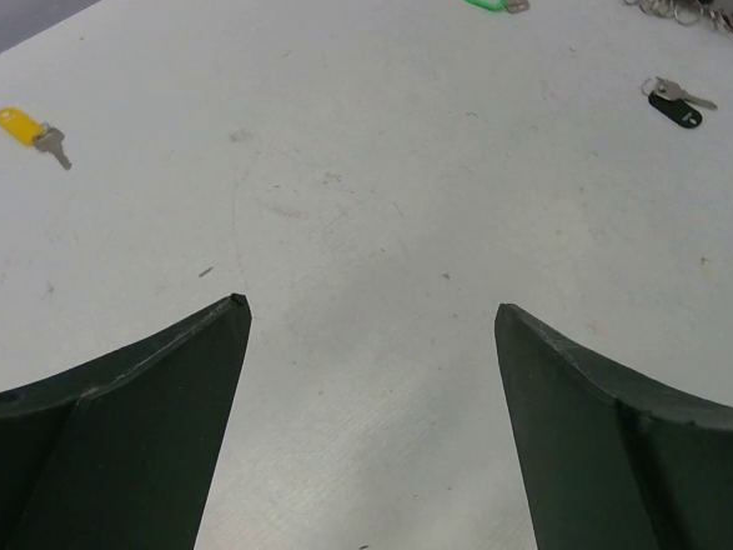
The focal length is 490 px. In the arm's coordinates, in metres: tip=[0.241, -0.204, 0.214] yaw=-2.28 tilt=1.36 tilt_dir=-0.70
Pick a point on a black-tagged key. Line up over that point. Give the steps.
Black-tagged key: at (678, 111)
Going straight down, the gripper lands at: (391, 417)
Error right in the image ≈ 0.242 m
Error up in the image ≈ 0.246 m
Image right, in the arm's axes = (cos(yaw), sin(yaw)) = (cos(-2.28), sin(-2.28)) = (-0.651, -0.759)
Image up, in the arm's axes = (-sin(yaw), cos(yaw)) = (0.759, -0.651)
Move = error right × image right + error up × image up = 0.242 × (-0.651, -0.759) + 0.246 × (0.759, -0.651) = (0.029, -0.344) m
Target = tip + move = (0.241, -0.204) + (0.029, -0.344) = (0.270, -0.548) m
Length of the move = √(0.029² + (-0.344)²) = 0.345 m
Lined up already (within 0.02 m)? 0.345 ≥ 0.02, so no
